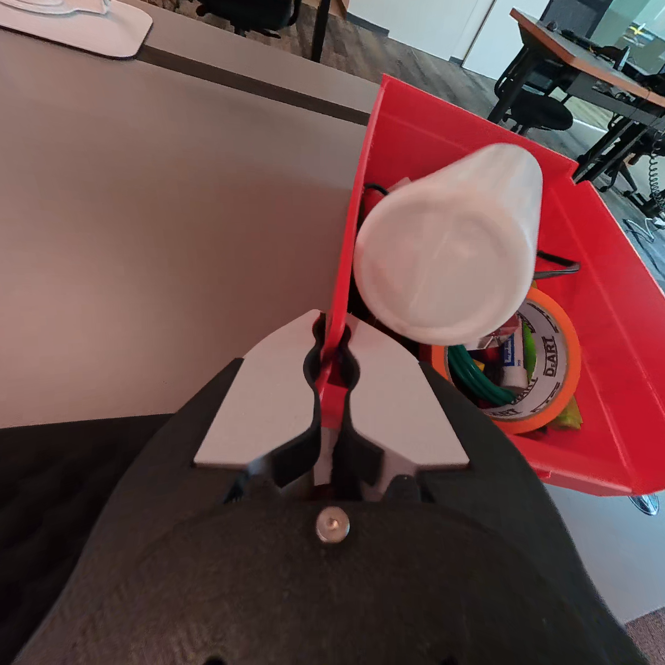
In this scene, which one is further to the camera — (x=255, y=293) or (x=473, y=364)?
(x=255, y=293)

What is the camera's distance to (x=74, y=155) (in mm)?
232

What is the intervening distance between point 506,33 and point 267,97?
5.20 metres

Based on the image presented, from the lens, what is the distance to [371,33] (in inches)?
132.90

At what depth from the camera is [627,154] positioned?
268.5 centimetres

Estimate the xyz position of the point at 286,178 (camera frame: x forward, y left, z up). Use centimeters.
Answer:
(30.2, 5.0, 16.7)

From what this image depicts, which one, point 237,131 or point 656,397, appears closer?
point 656,397

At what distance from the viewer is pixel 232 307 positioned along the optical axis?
20.4 centimetres

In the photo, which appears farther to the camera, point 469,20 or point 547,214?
point 469,20

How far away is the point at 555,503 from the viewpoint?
0.20 metres

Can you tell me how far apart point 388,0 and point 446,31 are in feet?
2.75

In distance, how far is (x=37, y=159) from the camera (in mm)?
219

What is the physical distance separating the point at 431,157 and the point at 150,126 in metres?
0.28

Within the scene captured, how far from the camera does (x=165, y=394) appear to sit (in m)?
0.16

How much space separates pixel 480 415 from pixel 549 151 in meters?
0.32

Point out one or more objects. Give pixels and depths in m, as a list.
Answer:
- cylinder (446, 245): 0.118 m
- tape roll (553, 367): 0.183 m

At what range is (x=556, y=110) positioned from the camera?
6.736 feet

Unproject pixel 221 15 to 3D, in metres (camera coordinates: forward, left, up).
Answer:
(1.371, 0.547, 1.558)
